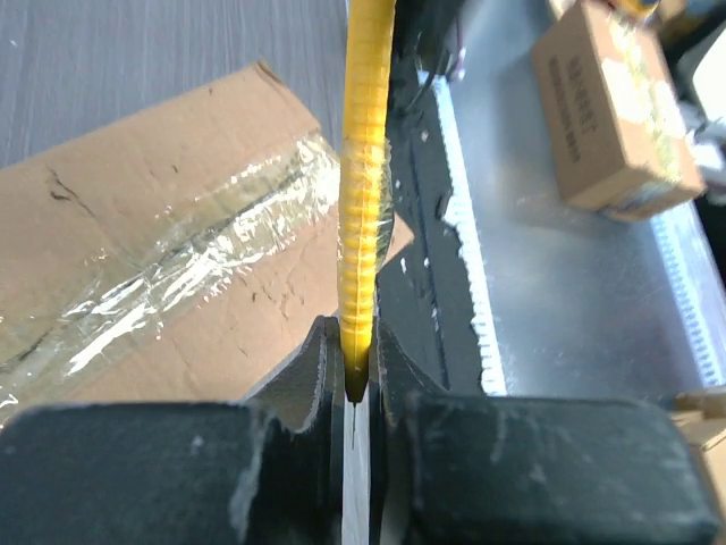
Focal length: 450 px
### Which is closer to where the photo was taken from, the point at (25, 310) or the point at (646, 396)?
The point at (25, 310)

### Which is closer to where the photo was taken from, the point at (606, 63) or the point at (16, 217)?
The point at (16, 217)

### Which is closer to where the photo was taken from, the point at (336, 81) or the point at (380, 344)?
The point at (380, 344)

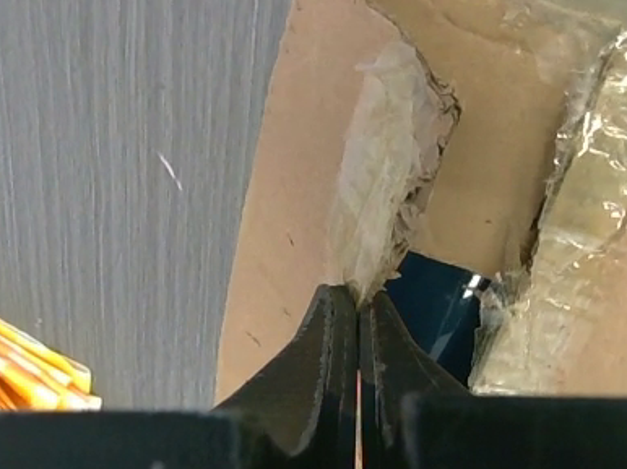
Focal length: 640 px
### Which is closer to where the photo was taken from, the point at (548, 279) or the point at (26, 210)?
The point at (548, 279)

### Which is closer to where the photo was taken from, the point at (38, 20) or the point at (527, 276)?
The point at (527, 276)

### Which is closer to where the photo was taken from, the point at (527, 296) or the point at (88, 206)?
The point at (527, 296)

